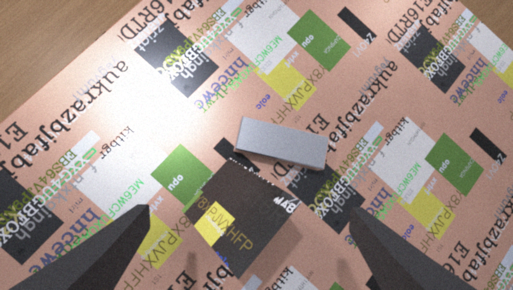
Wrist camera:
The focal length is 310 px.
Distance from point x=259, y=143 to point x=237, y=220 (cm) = 6
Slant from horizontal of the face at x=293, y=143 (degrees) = 0
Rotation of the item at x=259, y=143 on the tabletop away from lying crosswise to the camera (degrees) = 12
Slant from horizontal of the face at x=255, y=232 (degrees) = 57
